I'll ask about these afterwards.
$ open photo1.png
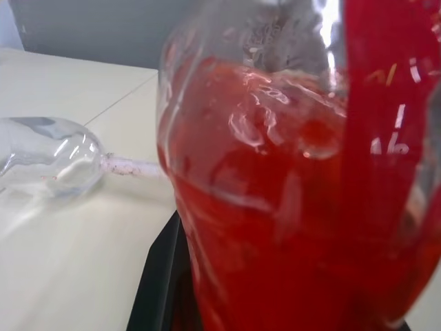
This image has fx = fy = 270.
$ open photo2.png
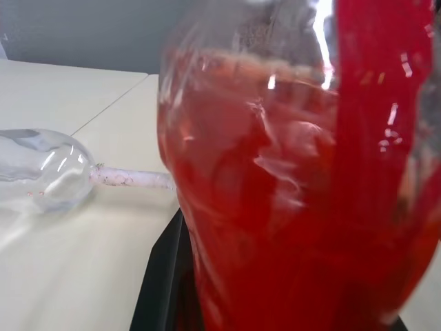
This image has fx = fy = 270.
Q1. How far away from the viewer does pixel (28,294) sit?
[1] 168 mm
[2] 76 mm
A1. 1

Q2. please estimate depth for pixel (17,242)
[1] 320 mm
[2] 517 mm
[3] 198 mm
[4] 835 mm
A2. 3

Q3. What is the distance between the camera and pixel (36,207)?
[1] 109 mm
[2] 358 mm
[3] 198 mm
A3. 3

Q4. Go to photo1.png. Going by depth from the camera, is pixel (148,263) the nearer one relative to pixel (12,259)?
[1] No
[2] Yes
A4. 2

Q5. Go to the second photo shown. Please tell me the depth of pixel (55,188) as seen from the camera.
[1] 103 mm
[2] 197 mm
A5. 2

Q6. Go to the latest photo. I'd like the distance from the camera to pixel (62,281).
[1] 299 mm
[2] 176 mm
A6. 2

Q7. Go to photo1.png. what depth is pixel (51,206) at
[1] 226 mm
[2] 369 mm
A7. 1

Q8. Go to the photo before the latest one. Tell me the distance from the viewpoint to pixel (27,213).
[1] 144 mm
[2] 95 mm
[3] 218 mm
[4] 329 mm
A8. 3

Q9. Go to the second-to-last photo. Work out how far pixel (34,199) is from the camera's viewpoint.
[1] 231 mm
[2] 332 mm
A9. 1

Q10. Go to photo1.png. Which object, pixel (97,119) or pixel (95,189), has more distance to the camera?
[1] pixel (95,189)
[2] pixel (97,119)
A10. 2

